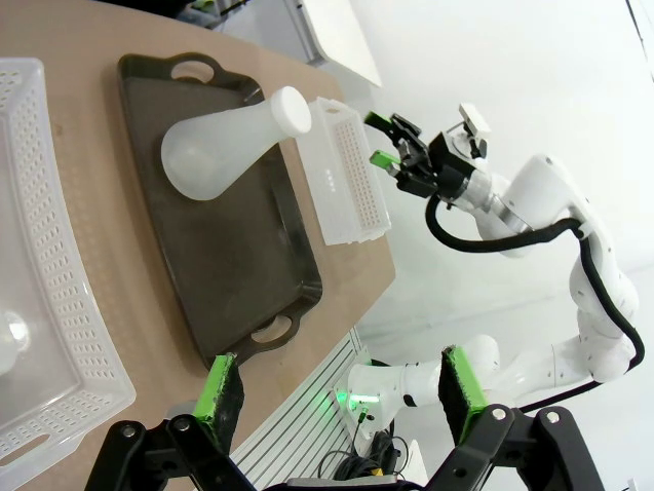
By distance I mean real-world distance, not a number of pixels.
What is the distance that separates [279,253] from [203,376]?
241 millimetres

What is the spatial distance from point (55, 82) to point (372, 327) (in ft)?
6.28

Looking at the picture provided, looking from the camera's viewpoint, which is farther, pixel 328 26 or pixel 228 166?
pixel 328 26

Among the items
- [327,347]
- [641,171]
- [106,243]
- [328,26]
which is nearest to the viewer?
[106,243]

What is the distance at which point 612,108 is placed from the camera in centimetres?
115.5

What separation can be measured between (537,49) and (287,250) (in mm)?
1355

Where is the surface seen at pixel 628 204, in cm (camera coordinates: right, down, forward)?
(133.4, -18.5, 125.3)

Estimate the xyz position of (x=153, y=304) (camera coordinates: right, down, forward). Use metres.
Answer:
(-0.184, 0.062, 0.363)

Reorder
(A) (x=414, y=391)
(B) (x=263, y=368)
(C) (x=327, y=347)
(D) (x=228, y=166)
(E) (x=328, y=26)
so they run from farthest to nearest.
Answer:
1. (E) (x=328, y=26)
2. (A) (x=414, y=391)
3. (C) (x=327, y=347)
4. (B) (x=263, y=368)
5. (D) (x=228, y=166)

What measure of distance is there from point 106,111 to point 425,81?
1351 millimetres

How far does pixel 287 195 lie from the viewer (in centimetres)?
60.5

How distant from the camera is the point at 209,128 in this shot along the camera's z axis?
37.4 centimetres

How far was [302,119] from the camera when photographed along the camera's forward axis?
0.37m

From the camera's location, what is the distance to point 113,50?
1.171 ft

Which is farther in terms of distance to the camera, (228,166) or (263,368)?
(263,368)

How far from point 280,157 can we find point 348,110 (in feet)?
1.07

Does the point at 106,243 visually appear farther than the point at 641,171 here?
No

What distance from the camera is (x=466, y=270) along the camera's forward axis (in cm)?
169.9

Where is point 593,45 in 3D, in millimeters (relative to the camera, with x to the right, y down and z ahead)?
(1102, -831, 1090)

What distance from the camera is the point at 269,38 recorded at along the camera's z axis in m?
1.54

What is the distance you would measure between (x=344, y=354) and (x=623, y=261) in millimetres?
1380

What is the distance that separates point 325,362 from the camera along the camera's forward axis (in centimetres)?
92.1

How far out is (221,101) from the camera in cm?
52.3
